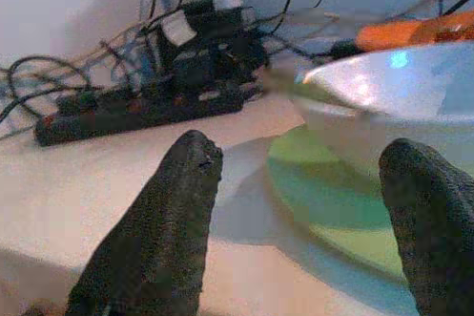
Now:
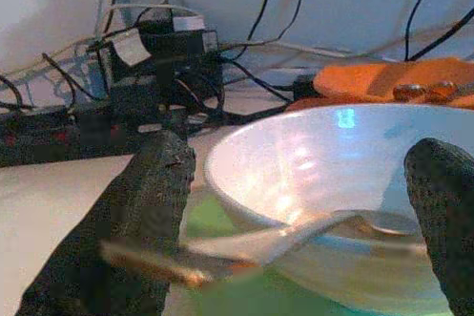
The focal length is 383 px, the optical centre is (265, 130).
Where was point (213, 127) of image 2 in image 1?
[263, 92]
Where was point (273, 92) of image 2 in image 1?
[312, 59]
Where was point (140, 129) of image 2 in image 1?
[201, 97]
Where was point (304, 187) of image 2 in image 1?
hidden
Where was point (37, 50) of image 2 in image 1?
[93, 39]
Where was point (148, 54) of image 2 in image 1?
[194, 33]
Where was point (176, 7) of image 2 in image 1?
out of view
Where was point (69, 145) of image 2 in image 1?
[140, 116]
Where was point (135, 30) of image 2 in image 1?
[181, 11]
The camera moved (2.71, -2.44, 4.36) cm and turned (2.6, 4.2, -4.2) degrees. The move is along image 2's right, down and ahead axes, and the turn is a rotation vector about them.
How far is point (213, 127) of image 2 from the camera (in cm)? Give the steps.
In image 1: (263, 92)
Lens distortion: small
Without the rotation = (263, 92) rotated by (-2.6, -4.2, 4.2) degrees = (237, 108)
Shift in x = 237 - 213 = 24 px
Pixels from centre = 237 - 265 = -28 px
Depth = (focal length * move right - pixels from centre * move ahead) / shift = (383 * 2.71 - (-28) * 4.36) / 24 = (1037.93 - (-122.08)) / 24 = 1160.01 / 24 = 48.3 cm
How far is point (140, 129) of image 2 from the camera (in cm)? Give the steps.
In image 1: (201, 97)
Lens distortion: small
Without the rotation = (201, 97) rotated by (-2.6, -4.2, 4.2) degrees = (174, 108)
Shift in x = 174 - 140 = 34 px
Pixels from centre = 174 - 265 = -91 px
Depth = (focal length * move right - pixels from centre * move ahead) / shift = (383 * 2.71 - (-91) * 4.36) / 34 = (1037.93 - (-396.76)) / 34 = 1434.69 / 34 = 42.2 cm
